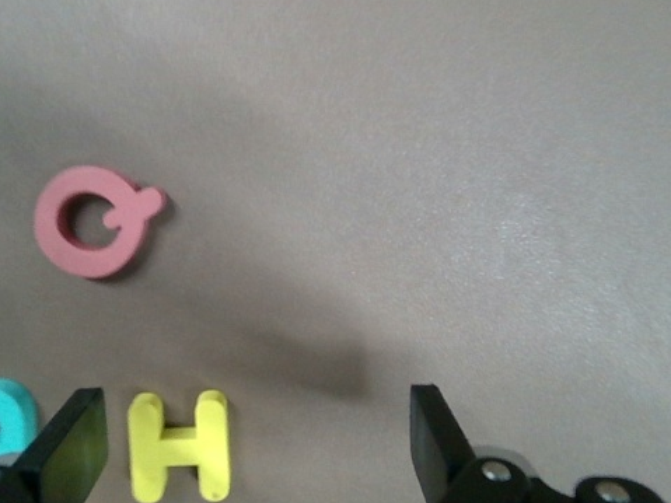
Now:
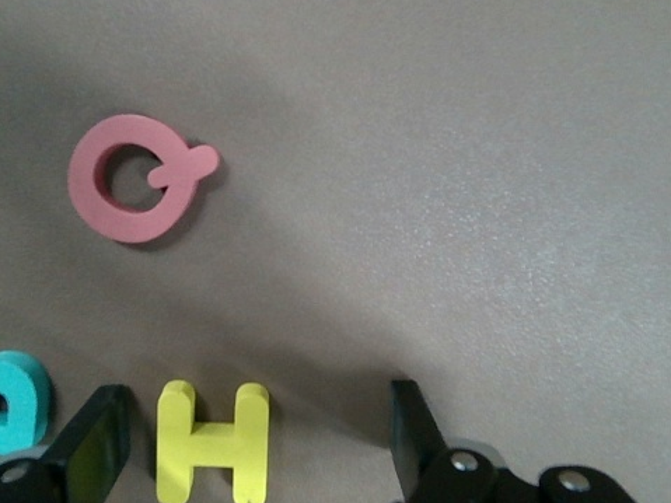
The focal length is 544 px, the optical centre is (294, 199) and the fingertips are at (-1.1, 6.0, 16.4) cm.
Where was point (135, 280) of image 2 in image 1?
[101, 307]
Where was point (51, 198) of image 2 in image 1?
[21, 243]
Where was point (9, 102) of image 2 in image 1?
out of view
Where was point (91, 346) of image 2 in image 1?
[67, 368]
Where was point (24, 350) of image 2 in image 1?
[9, 377]
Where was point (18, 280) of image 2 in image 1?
[0, 317]
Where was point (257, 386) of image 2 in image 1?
[216, 393]
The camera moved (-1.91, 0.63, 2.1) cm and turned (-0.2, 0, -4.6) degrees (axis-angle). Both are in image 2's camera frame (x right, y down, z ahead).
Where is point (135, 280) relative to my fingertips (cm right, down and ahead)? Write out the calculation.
Match in image 1: (101, 307)
Lens distortion: small
With the camera's turn undone = (101, 307) rotated by (0.2, 0, 4.6) degrees = (93, 289)
Shift in x = 93 - 135 = -42 px
Pixels from centre = 93 - 294 = -201 px
Depth = (focal length * move right - pixels from centre * move ahead) / shift = (544 * (-1.91) - (-201) * 2.1) / (-42) = (-1039.04 - (-422.1)) / (-42) = -616.94 / (-42) = 14.7 cm
Right of the camera = (x - centre x) * depth / focal length = (135 - 294) * 14.7 / 544 = -4.3 cm
Down from the camera = (y - centre y) * depth / focal length = (280 - 199) * 14.7 / 544 = 2.2 cm
From the fingertips = (right, down, depth) - fingertips = (-4.3, 2.2, 14.7) - (-1.1, 6.0, 16.4) = (-3.2, -3.8, -1.7) cm
Would closing now pinch that exact spot? no
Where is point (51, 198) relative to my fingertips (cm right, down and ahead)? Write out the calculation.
Match in image 1: (21, 243)
Lens distortion: small
With the camera's turn undone = (21, 243) rotated by (0.2, 0, 4.6) degrees = (18, 219)
Shift in x = 18 - 51 = -33 px
Pixels from centre = 18 - 294 = -276 px
Depth = (focal length * move right - pixels from centre * move ahead) / shift = (544 * (-1.91) - (-276) * 2.1) / (-33) = (-1039.04 - (-579.6)) / (-33) = -459.44 / (-33) = 13.9 cm
Right of the camera = (x - centre x) * depth / focal length = (51 - 294) * 13.9 / 544 = -6.2 cm
Down from the camera = (y - centre y) * depth / focal length = (198 - 199) * 13.9 / 544 = 0.0 cm
From the fingertips = (right, down, depth) - fingertips = (-6.2, 0.0, 13.9) - (-1.1, 6.0, 16.4) = (-5.1, -6.0, -2.5) cm
Would closing now pinch that exact spot? no
